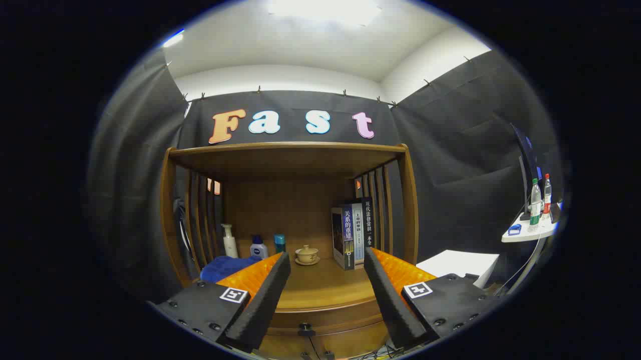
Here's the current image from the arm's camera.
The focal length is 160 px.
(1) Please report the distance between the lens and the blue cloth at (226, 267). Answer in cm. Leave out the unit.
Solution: 34.5
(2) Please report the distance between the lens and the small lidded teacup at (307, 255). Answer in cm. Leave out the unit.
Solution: 52.2
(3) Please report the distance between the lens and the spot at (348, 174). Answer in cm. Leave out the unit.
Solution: 60.7
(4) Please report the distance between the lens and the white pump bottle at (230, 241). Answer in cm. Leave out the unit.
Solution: 48.3
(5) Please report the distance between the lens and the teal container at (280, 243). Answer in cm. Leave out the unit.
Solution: 51.9
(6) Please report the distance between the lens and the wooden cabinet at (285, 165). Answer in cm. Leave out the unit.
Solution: 42.8
